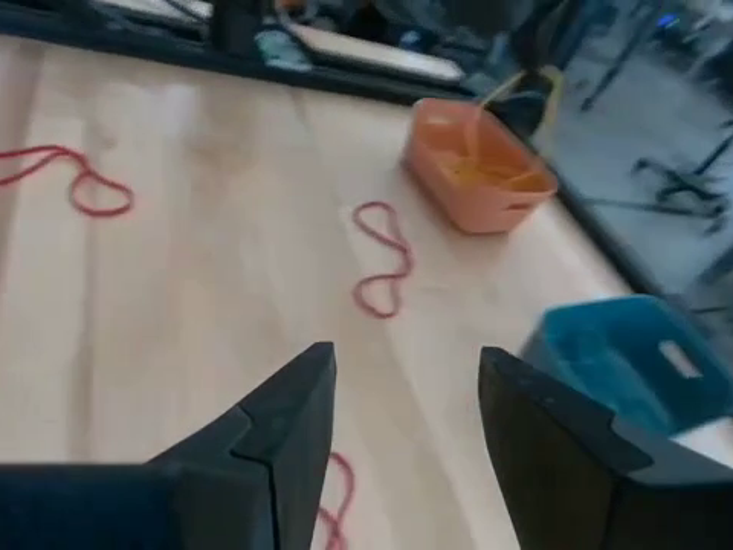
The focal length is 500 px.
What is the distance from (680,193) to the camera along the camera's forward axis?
3304mm

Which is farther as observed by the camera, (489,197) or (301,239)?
(489,197)

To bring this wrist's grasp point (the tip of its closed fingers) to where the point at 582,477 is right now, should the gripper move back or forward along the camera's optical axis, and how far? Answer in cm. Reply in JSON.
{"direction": "back", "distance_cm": 4.3}

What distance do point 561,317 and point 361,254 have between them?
0.524ft

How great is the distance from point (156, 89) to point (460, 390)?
392mm

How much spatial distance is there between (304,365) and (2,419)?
8.60 inches

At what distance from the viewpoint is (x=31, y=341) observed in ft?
0.85

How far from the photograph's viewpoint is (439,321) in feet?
1.25

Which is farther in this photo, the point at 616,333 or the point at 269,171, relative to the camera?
the point at 269,171

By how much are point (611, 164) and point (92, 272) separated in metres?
3.56

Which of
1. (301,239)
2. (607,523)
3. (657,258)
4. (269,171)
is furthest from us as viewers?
(657,258)

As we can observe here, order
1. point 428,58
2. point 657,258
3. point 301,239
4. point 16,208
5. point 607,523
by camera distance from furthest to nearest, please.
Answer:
point 657,258
point 428,58
point 301,239
point 16,208
point 607,523

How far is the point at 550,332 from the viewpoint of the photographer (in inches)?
14.07

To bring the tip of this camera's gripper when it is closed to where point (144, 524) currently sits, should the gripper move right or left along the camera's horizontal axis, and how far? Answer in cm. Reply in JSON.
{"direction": "left", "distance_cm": 2.6}

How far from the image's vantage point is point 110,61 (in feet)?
1.57

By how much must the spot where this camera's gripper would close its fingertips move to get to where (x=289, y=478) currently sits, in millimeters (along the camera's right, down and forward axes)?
(-21, 8, -43)

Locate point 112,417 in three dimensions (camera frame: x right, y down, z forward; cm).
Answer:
(-12.9, 7.2, 24.8)

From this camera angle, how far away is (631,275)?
51.7 cm

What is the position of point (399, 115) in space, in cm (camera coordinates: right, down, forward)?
(4.1, -19.9, 62.0)

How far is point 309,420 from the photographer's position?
7.5 centimetres

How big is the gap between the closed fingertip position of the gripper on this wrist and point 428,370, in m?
0.24

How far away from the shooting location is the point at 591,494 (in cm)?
6.4

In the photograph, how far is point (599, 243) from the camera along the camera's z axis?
0.55 metres

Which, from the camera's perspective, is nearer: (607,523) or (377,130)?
(607,523)

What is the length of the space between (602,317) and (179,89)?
43.7 centimetres

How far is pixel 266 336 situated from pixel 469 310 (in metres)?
0.17

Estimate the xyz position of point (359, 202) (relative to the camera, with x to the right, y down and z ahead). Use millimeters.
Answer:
(-6, -66, 456)
